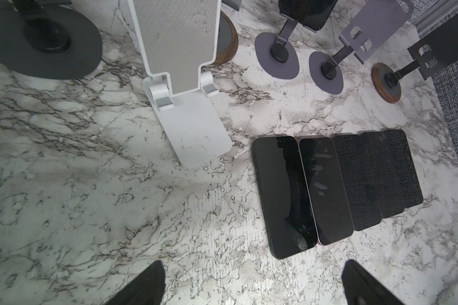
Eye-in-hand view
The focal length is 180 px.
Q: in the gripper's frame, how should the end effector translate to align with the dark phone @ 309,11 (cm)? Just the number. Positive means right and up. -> (7.9, 15.2)
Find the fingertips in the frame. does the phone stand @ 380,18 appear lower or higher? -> Higher
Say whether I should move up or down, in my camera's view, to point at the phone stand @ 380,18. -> up
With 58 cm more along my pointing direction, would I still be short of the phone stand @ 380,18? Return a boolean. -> False
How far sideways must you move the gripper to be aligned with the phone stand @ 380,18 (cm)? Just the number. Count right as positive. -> 18.8
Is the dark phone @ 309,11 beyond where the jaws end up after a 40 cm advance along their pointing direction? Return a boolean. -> False
